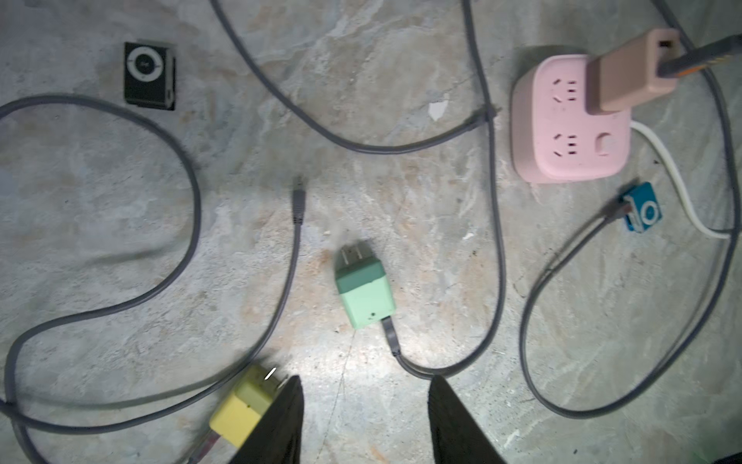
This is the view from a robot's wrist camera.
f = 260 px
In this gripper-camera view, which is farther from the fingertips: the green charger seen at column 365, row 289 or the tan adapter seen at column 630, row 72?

the tan adapter

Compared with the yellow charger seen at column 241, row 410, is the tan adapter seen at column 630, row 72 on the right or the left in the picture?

right

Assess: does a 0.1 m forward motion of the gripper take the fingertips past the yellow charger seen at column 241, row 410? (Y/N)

Y

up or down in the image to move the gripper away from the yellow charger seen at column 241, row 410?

up

